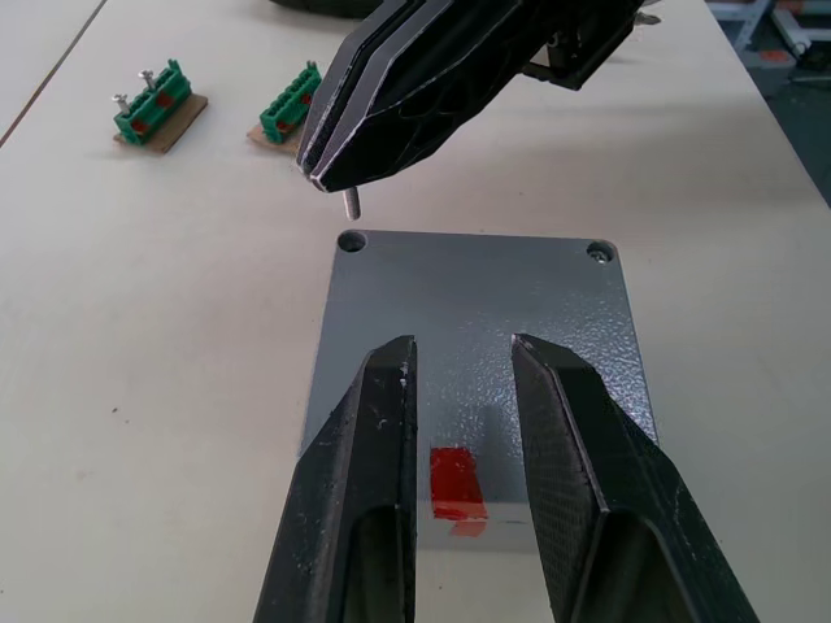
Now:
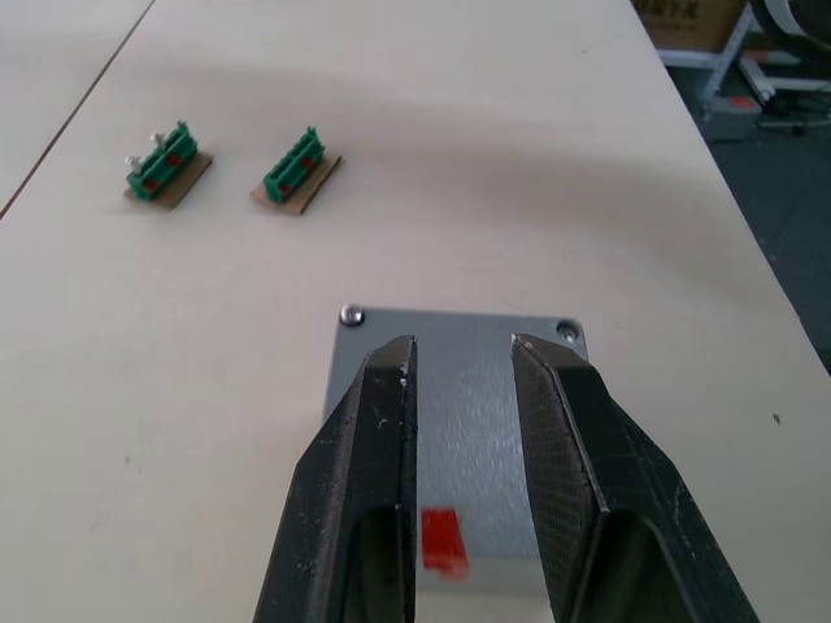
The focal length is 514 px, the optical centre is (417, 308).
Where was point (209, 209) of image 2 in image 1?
[204, 152]
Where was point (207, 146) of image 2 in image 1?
[201, 88]
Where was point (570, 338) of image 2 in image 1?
[602, 260]
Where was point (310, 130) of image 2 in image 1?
[311, 65]
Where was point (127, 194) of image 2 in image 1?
[118, 138]
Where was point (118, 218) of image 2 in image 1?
[107, 164]
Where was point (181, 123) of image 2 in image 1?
[171, 62]
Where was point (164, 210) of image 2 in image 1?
[156, 155]
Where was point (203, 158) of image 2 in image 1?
[197, 100]
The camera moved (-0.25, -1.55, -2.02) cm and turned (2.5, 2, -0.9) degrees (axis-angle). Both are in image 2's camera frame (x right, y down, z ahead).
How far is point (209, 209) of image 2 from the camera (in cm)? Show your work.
Match in image 1: (204, 152)
Lens distortion: small
Without the rotation = (204, 152) rotated by (-2.5, -2, 0.9) degrees = (188, 171)
Parallax in y = 171 − 209 = -38 px
Pixels from centre = 171 − 308 = -137 px
Depth = (focal length × move down − pixels from centre × move ahead) / parallax = (514 × (-1.55) − (-137) × (-2.02)) / (-38) = (-796.7 − 276.74) / (-38) = -1073.44 / (-38) = 28.2 cm
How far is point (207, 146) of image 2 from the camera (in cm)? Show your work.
Match in image 1: (201, 88)
Lens distortion: small
Without the rotation = (201, 88) rotated by (-2.5, -2, 0.9) degrees = (187, 107)
Parallax in y = 107 − 146 = -39 px
Pixels from centre = 107 − 308 = -201 px
Depth = (focal length × move down − pixels from centre × move ahead) / parallax = (514 × (-1.55) − (-201) × (-2.02)) / (-39) = (-796.7 − 406.02) / (-39) = -1202.72 / (-39) = 30.8 cm
